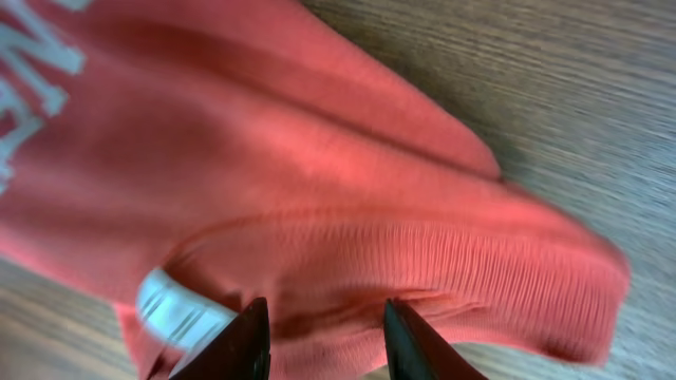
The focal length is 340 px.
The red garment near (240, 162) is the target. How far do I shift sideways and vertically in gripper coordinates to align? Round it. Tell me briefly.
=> Move 4 centimetres left and 2 centimetres up.
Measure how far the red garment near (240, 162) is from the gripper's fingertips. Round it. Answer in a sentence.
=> The gap from the gripper tips to the red garment is around 8 centimetres.
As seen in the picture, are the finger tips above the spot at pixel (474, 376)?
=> Yes.
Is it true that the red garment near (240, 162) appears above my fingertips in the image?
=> Yes.
